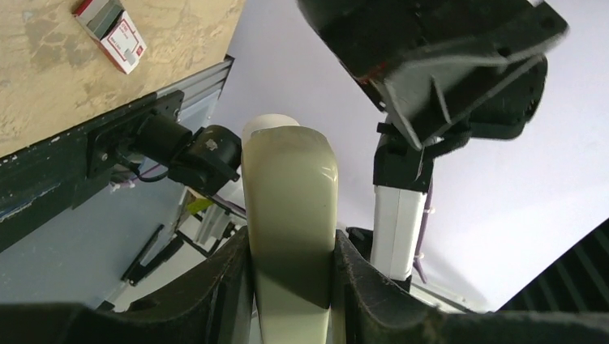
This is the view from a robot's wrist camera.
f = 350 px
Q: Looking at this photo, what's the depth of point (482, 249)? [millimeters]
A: 857
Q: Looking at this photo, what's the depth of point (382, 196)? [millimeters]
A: 387
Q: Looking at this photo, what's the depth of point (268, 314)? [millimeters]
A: 123
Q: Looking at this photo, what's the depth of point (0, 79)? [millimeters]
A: 257
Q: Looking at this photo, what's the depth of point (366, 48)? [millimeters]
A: 213
